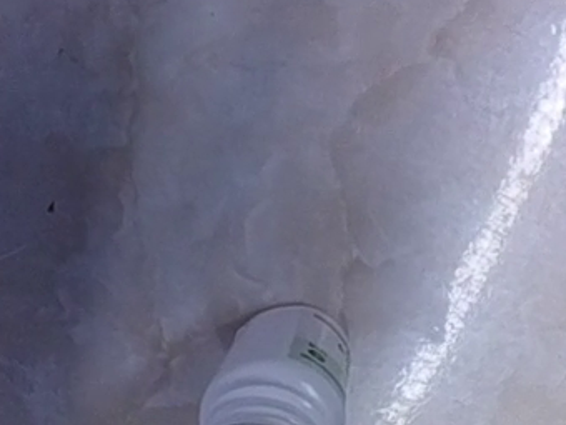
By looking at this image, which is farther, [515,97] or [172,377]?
[172,377]

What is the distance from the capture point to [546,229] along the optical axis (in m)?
0.129

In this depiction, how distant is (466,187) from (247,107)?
0.173ft

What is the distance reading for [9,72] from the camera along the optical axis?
135mm

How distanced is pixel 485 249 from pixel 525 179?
19 millimetres

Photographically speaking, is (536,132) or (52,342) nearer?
(536,132)

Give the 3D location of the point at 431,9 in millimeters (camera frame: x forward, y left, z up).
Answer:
(121, -33, 44)

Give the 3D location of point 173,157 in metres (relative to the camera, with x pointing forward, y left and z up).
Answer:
(0.135, 0.025, 0.013)

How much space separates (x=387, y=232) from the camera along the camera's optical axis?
13.3 cm

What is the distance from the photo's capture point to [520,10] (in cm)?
11.9

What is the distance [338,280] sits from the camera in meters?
0.137

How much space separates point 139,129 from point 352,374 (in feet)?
0.258

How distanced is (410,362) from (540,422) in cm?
4.1

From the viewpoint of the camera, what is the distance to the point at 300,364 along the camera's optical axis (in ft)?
0.378

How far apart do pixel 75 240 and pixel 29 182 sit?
0.019 m

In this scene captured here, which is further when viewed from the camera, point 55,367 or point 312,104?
point 55,367

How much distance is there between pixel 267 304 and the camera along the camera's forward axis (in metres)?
0.140

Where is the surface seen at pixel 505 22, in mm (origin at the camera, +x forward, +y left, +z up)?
(120, -50, 42)

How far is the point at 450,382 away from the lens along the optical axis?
0.140 metres

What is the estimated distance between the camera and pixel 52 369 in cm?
15.2
